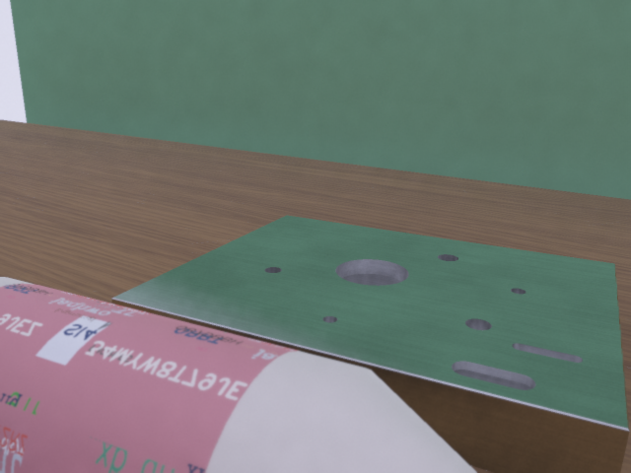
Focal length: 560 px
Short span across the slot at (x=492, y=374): 0.011 m
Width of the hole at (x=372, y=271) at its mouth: 0.039 m
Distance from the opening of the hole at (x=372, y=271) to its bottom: 0.009 m
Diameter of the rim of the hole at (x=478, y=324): 0.011 m
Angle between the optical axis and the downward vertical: 73 degrees
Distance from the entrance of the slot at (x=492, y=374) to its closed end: 0.004 m
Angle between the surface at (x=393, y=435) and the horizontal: 29 degrees
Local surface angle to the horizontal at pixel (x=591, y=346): 0 degrees
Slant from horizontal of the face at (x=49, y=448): 60 degrees
